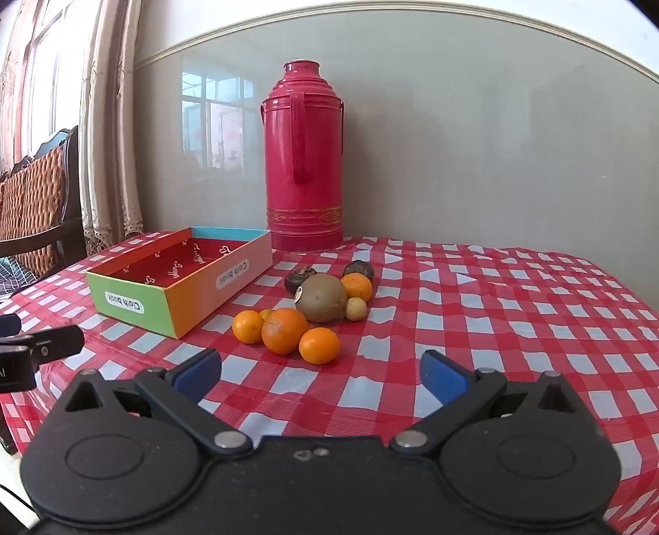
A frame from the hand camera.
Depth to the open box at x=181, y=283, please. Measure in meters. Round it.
0.28 meters.

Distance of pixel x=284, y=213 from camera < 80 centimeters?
Yes.

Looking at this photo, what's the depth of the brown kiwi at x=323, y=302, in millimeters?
299 millimeters.

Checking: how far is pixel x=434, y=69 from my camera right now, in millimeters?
484 millimeters.

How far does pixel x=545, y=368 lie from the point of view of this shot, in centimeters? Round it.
21 centimeters.

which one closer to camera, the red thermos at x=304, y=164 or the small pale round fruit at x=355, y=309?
The small pale round fruit.

